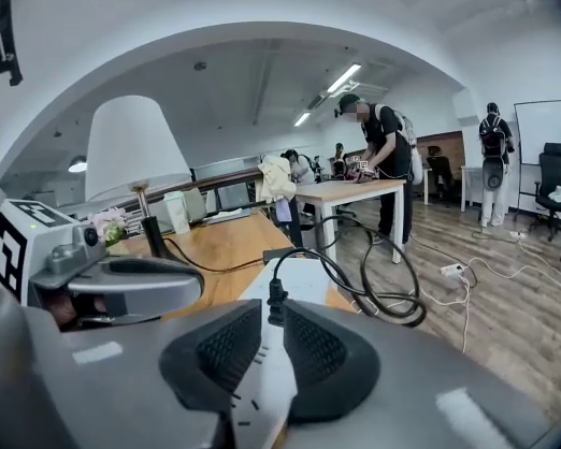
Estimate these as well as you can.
In this photo, of the surface at <317, 322> and the surface at <281, 213>, the one closer to the camera is the surface at <317, 322>.
When the surface at <245, 284> and the surface at <217, 72> are compared by camera distance, the farther is the surface at <217, 72>.
Out of the surface at <143, 165> and the surface at <200, 159>, the one further from the camera is the surface at <200, 159>.
Measured from the camera, the surface at <218, 147> is 5.03 m away.
A string stretched from the surface at <281, 213> to the surface at <200, 159> would measure 5.26 m.
